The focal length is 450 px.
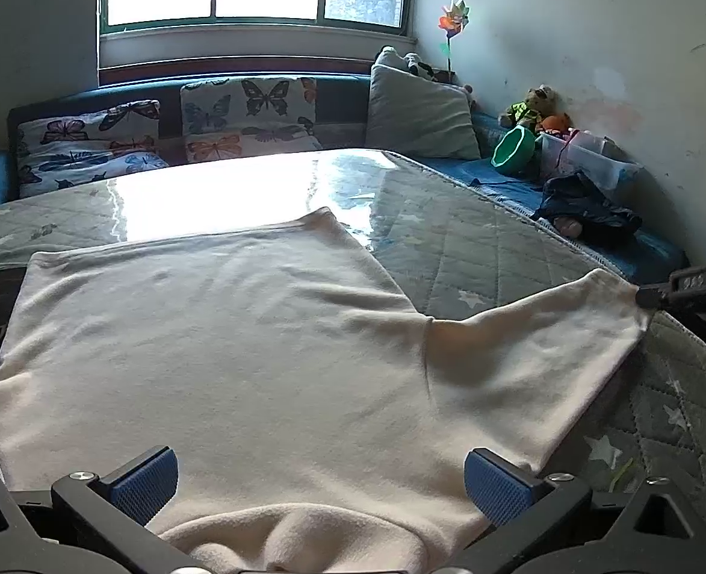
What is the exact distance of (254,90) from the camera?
1.76m

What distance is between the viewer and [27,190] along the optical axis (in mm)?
1265

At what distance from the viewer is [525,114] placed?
6.818 ft

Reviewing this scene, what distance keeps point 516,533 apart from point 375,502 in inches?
4.42

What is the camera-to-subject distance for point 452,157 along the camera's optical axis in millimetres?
2142

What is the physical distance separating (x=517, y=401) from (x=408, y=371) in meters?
0.07

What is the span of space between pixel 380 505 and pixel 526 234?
1.307 feet

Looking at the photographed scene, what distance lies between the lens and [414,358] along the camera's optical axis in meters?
0.25

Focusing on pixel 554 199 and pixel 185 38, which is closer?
pixel 554 199

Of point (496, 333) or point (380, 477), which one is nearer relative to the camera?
point (380, 477)

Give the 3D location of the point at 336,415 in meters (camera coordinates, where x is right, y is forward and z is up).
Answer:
(-0.008, 0.216, -0.064)

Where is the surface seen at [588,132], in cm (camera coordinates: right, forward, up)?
(112.4, 183.5, 75.7)

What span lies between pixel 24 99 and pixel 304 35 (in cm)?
167.9

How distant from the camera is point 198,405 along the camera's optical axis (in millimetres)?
212

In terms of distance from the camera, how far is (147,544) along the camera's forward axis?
0.06 m

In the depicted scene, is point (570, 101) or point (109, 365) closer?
point (109, 365)

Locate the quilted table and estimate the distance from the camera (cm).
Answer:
(470, 238), 44.8 cm

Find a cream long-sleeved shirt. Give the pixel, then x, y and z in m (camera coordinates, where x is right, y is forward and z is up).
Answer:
[229, 341], at (-0.073, 0.259, -0.032)

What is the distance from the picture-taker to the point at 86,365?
227 millimetres
